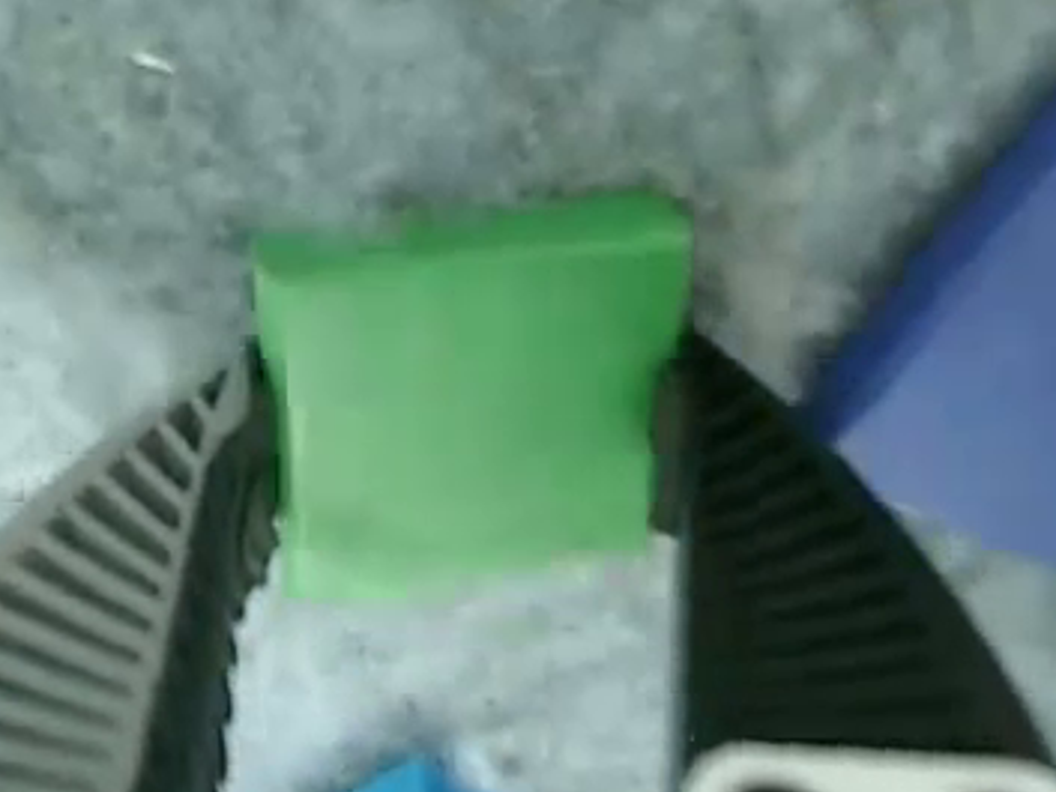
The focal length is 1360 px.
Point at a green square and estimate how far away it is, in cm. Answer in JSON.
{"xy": [465, 324], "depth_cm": 11.7}
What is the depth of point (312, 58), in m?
0.117
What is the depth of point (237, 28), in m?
0.115
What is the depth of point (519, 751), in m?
0.160
